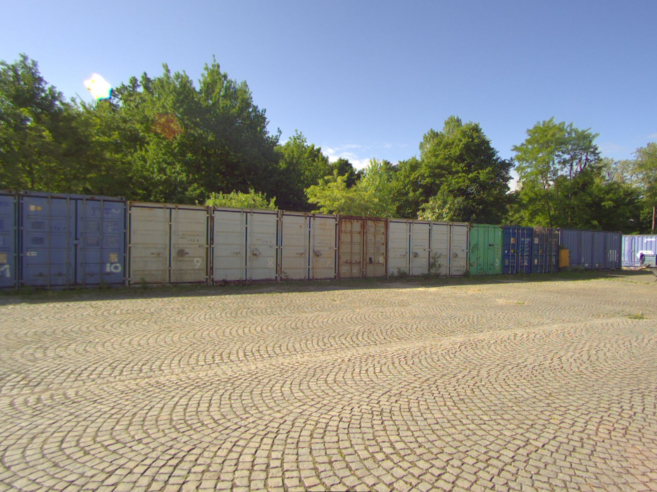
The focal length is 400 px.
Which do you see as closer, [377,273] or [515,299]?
[515,299]

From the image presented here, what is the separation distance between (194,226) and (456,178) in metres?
32.0

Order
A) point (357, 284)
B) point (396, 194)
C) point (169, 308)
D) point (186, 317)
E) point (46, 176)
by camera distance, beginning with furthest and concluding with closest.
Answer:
point (396, 194), point (46, 176), point (357, 284), point (169, 308), point (186, 317)

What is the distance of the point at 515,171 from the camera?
4679 centimetres

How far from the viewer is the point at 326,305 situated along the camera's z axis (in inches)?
386

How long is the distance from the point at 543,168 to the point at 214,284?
43.9 meters

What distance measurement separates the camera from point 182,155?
96.8 ft

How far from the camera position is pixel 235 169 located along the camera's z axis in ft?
114

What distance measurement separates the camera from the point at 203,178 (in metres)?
30.1

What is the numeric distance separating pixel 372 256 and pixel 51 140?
2269cm

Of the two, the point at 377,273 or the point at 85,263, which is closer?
the point at 85,263

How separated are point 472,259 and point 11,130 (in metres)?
27.8

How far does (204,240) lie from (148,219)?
5.78 feet

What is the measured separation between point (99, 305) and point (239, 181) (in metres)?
29.8

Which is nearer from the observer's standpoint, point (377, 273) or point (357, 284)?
point (357, 284)

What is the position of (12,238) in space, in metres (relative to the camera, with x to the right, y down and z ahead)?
(-8.41, -0.19, 11.02)

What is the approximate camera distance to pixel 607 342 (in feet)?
21.2

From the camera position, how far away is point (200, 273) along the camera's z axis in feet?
44.0

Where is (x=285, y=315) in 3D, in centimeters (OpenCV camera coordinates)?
(-89, 140, 848)

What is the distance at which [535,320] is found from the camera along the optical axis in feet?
29.0

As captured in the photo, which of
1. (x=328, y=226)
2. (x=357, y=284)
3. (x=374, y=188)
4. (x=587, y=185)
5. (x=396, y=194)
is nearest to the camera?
(x=357, y=284)

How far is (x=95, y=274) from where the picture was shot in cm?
1196

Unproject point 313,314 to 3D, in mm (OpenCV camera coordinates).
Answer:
(-302, 1398, 8557)
